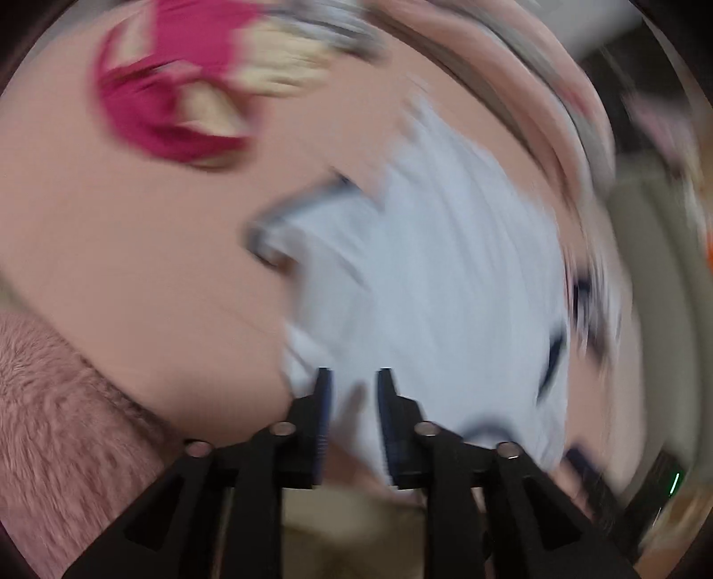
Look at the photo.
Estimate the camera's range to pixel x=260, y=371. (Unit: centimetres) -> That's 12.9 cm.
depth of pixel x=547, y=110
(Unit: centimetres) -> Maybe 41.0 cm.
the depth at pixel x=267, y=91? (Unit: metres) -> About 0.181 m from the camera.
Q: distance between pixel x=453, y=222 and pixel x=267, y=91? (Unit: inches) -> I'd say 8.2 in.
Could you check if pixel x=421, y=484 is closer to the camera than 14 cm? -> yes
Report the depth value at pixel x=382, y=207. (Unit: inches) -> Approximately 7.5 in.
